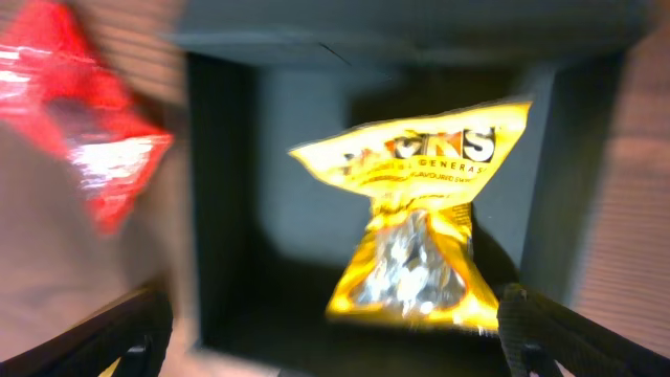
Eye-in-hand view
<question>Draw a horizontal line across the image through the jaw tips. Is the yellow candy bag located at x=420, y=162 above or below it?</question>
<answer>Above</answer>
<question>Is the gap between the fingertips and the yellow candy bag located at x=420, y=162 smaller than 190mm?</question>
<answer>Yes</answer>
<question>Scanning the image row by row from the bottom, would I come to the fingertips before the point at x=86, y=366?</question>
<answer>No</answer>
